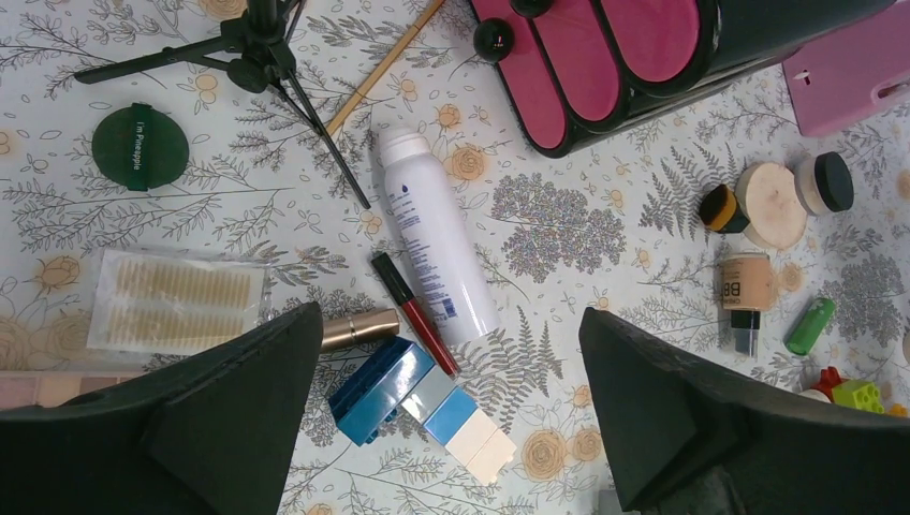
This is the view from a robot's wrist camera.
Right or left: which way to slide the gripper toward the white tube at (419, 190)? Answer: Left, as far as I can tell.
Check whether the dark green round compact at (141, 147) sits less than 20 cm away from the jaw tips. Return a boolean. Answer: False
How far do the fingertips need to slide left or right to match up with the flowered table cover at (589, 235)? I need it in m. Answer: 0.116 m to the right, approximately.
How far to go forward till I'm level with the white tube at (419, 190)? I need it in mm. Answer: Looks like 152 mm.
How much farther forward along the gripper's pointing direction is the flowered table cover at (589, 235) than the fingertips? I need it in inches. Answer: Close to 7.6 in.
